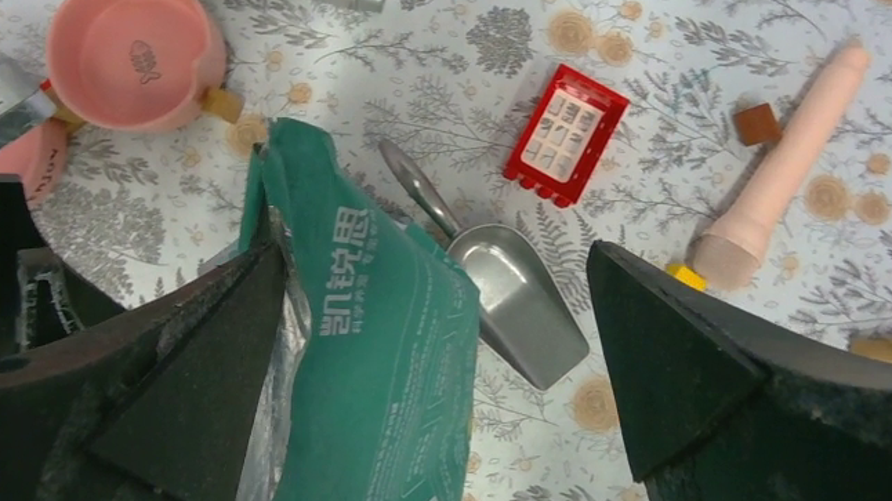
I need to move sideways to line up with the metal scoop, and the move is 7.6 centimeters right.
Looking down the gripper's axis, the fingertips are behind the metal scoop by 13.0 centimeters.
